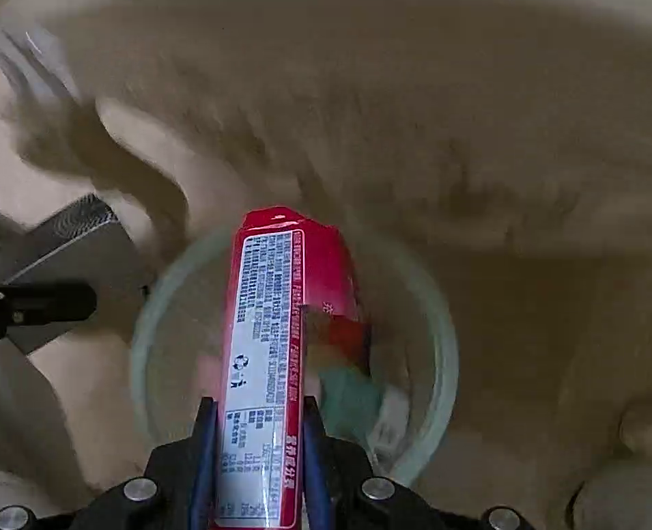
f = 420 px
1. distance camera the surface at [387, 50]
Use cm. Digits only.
12.8
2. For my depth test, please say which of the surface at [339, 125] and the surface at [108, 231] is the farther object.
surface at [339, 125]
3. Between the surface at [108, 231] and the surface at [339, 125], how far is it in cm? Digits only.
11.9
